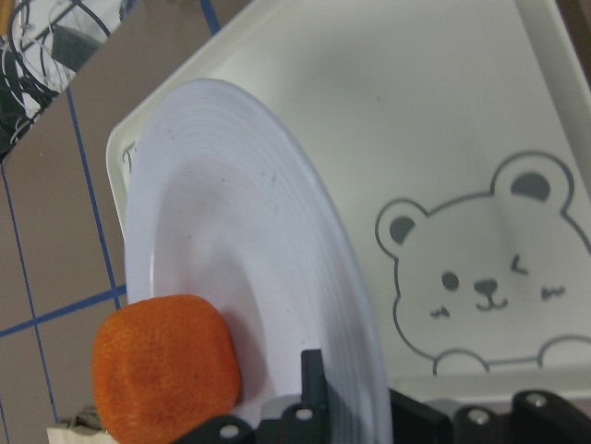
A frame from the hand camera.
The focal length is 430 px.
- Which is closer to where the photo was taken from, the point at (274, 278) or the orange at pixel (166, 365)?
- The point at (274, 278).
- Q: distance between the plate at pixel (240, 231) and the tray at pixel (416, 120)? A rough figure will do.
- ~113 mm.
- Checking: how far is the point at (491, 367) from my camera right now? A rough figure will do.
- ~224 mm.
